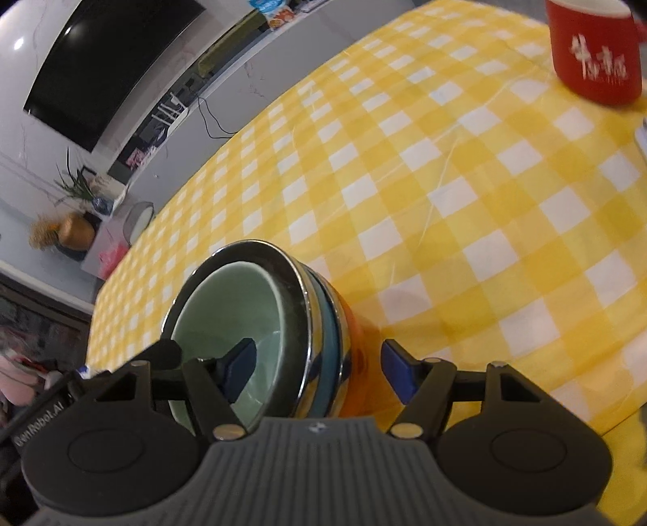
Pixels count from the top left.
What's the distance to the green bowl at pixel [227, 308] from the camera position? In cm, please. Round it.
From the lens, the green bowl at pixel [227, 308] is about 17 cm away.
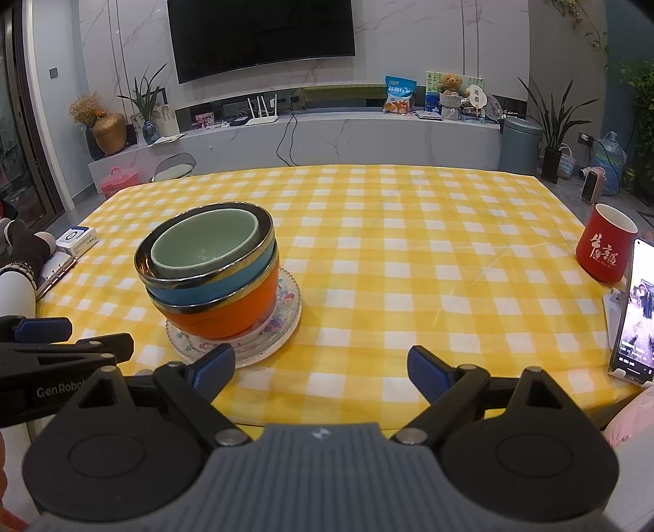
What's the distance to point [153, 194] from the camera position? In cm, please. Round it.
From the lens, point [153, 194] is about 67 cm away.
